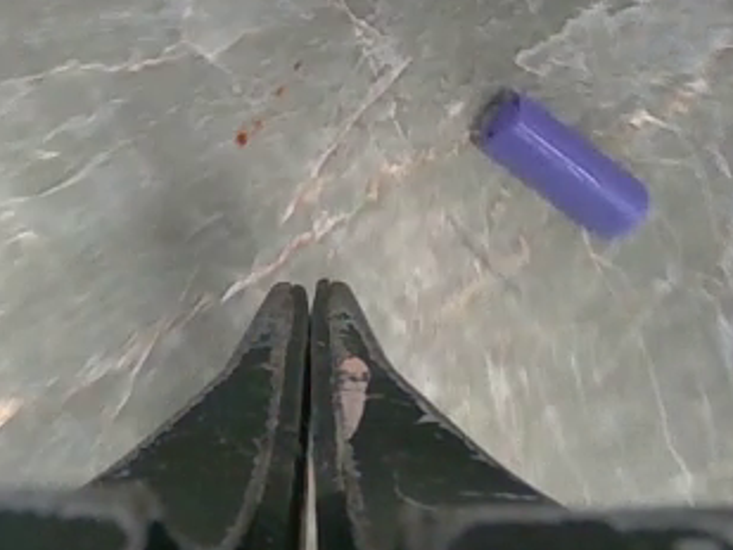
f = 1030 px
Please report the distance between the lens and the surface at 10,399. I need it in centimetres. Just the number.
18
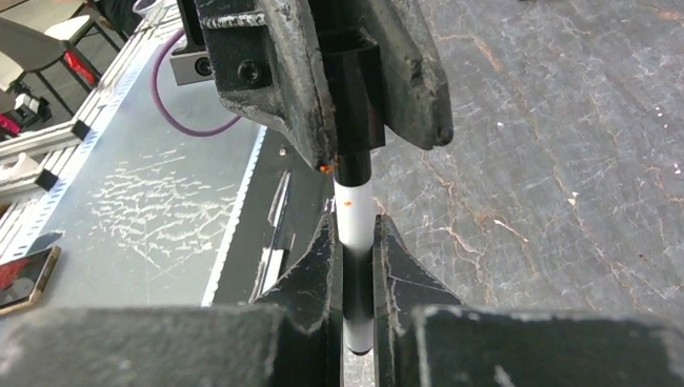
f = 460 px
Please report the distance between the lens and the surface at 198,109. I need it in centimetres. Just the number.
68
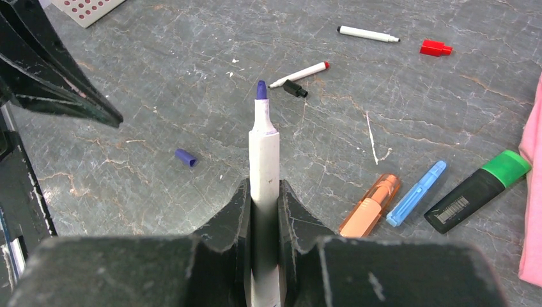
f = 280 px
Please report the distance between the lens and the surface at 53,99. I need it in centimetres. Just the number.
24
